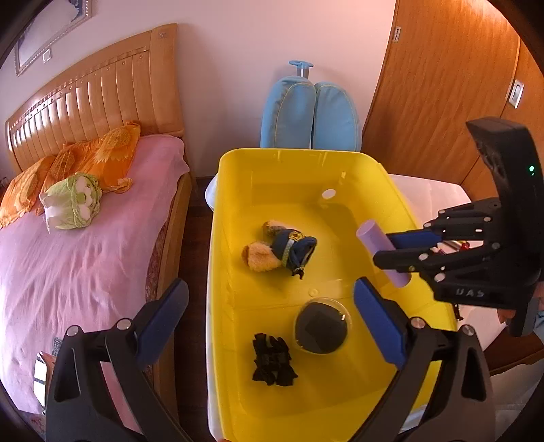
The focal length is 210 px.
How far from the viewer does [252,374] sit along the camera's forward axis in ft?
0.662

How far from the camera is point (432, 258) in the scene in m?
0.113

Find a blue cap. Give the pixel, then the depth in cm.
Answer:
(279, 250), 26.4 cm

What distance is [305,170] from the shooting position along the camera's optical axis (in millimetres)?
308

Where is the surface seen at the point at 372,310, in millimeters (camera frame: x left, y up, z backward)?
(-50, -43, -87)

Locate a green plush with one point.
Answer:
(73, 202)

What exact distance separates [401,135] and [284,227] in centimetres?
92.0

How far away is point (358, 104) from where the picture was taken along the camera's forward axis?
100.5 cm

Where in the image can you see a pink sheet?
[78, 258]

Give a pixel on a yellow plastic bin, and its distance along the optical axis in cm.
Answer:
[299,163], 29.7 cm

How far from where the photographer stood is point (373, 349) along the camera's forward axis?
222mm

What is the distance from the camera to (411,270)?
0.128 meters

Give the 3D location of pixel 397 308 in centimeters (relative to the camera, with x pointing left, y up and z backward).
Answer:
(-5.8, -3.9, -7.6)

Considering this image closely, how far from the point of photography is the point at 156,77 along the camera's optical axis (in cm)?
68.3

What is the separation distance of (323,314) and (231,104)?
108.2cm

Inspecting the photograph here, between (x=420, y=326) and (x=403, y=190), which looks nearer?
(x=420, y=326)

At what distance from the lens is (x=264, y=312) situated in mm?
252

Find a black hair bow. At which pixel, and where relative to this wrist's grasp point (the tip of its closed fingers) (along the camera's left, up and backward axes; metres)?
(272, 359), offset (-0.003, -0.117, -0.065)

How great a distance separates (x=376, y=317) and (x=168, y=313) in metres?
0.099

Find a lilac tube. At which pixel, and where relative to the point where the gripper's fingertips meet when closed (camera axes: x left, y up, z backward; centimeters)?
[377, 245], offset (-9.4, 1.5, -3.3)

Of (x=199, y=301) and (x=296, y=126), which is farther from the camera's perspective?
(x=199, y=301)

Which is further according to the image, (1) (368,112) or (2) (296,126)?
(1) (368,112)

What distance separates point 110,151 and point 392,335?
3.375 feet
